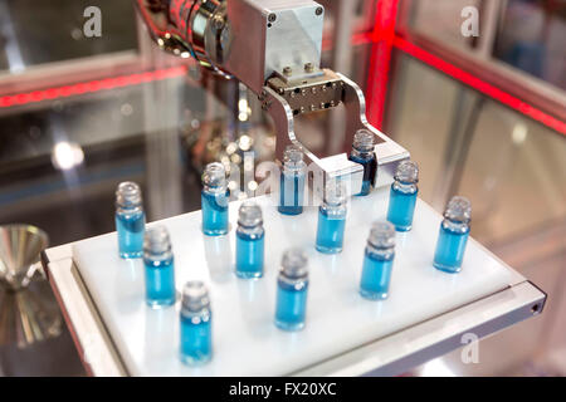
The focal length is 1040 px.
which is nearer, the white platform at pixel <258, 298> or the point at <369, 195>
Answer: the white platform at pixel <258, 298>
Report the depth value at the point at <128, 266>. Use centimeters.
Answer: 60.2 cm
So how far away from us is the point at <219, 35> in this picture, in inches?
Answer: 29.7 in
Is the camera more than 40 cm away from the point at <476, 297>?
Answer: yes
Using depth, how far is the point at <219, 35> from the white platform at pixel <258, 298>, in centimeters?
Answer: 24.8 cm
